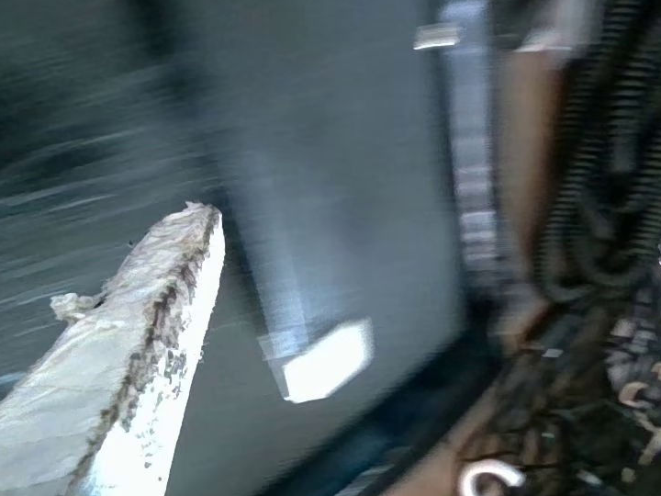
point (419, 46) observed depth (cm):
36
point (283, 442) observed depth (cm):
40
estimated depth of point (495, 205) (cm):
46
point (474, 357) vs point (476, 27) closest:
point (476, 27)
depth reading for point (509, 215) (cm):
48
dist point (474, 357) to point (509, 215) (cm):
12
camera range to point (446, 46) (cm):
37
